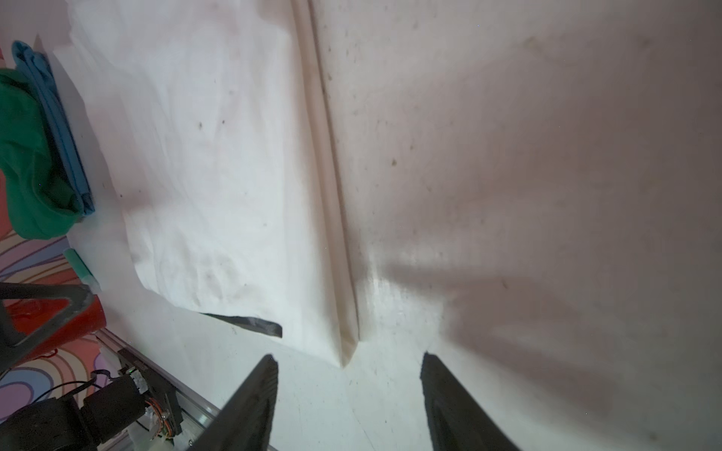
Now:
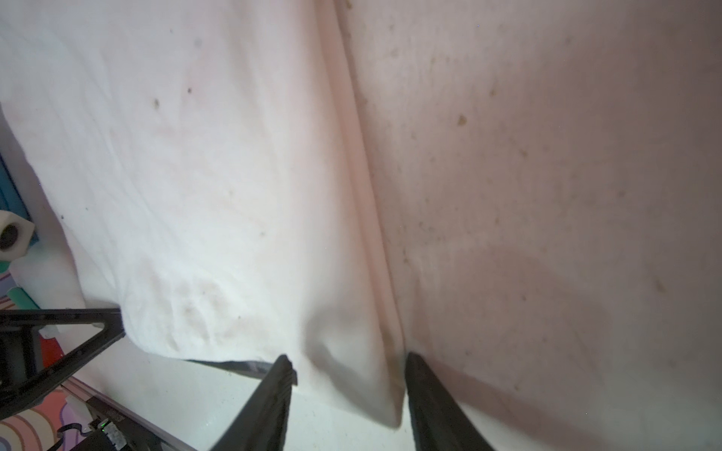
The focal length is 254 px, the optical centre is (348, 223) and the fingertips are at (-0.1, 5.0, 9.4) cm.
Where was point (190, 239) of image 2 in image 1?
[215, 223]
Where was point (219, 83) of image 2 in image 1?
[242, 122]
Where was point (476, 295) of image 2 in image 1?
[402, 282]
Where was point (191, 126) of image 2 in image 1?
[222, 145]
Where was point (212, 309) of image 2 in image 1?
[226, 277]
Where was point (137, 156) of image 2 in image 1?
[183, 159]
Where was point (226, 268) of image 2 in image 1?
[241, 245]
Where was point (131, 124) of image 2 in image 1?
[181, 136]
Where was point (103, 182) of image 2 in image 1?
[155, 173]
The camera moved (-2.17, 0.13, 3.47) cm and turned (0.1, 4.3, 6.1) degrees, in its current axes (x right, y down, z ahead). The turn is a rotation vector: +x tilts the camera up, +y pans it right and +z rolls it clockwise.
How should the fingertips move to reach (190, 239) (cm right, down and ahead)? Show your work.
Match in image 1: (215, 223)
Lens distortion: small
Without the rotation = (215, 223) rotated by (-0.1, -4.3, -6.1) degrees = (191, 239)
Shift in x = 191 - 190 = 1 px, too small to triangulate
Depth ≈ 10.6 cm
Right of the camera = (x - centre x) * depth / focal length = (190 - 348) * 10.6 / 254 = -6.6 cm
Down from the camera = (y - centre y) * depth / focal length = (239 - 223) * 10.6 / 254 = 0.7 cm
Offset = (right, down, depth) - fingertips = (-6.6, 0.7, 10.6) - (-0.1, 5.0, 9.4) = (-6.5, -4.3, 1.2) cm
Between the fingers? no
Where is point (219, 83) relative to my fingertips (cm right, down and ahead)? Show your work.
Match in image 1: (242, 122)
Lens distortion: small
Without the rotation = (242, 122) rotated by (-0.1, -4.3, -6.1) degrees = (208, 132)
Shift in y = 132 - 83 = 49 px
Pixels from centre = 132 - 223 = -91 px
Depth = (focal length * move down - pixels from centre * move ahead) / shift = (254 * 0.13 - (-91) * 3.47) / 49 = (33.02 - (-315.77)) / 49 = 348.79 / 49 = 7.1 cm
Right of the camera ≈ -3.6 cm
Down from the camera ≈ -3.7 cm
Offset = (right, down, depth) - fingertips = (-3.6, -3.7, 7.1) - (-0.1, 5.0, 9.4) = (-3.5, -8.7, -2.3) cm
Between the fingers? no
